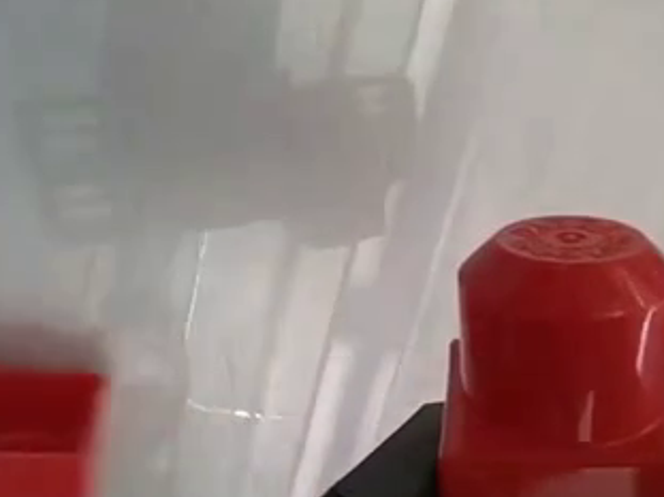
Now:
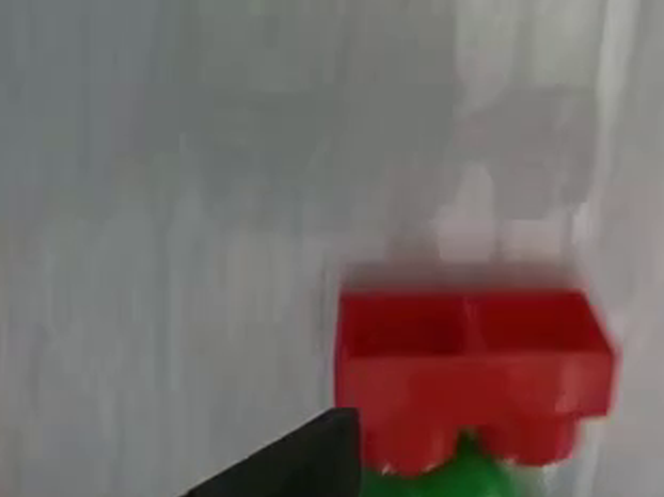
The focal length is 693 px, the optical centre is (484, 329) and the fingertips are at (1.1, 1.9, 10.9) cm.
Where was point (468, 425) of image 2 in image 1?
out of view
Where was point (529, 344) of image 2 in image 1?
[1, 425]
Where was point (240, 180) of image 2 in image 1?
out of view
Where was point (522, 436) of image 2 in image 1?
out of view
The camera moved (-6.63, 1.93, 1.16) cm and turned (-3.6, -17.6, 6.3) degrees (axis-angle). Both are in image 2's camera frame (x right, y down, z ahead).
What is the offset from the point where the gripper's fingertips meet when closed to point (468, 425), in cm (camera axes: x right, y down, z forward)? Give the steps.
In image 1: out of view, so can't triangulate
Depth by eye ≈ 16.7 cm
Right of the camera = (x - centre x) × depth / focal length = (468 - 484) × 16.7 / 693 = -0.4 cm
Down from the camera = (y - centre y) × depth / focal length = (425 - 329) × 16.7 / 693 = 2.3 cm
From the fingertips = (right, down, depth) - fingertips = (-0.4, 2.3, 16.7) - (1.1, 1.9, 10.9) = (-1.5, 0.4, 5.8) cm
Would the fingertips close on that exact spot? no
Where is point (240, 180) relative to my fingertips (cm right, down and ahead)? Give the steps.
In image 1: out of view, so can't triangulate
Depth by eye ≈ 16.5 cm
Right of the camera = (x - centre x) × depth / focal length = (240 - 484) × 16.5 / 693 = -5.8 cm
Down from the camera = (y - centre y) × depth / focal length = (180 - 329) × 16.5 / 693 = -3.5 cm
From the fingertips = (right, down, depth) - fingertips = (-5.8, -3.5, 16.5) - (1.1, 1.9, 10.9) = (-6.9, -5.4, 5.6) cm
Would the fingertips close on that exact spot? no
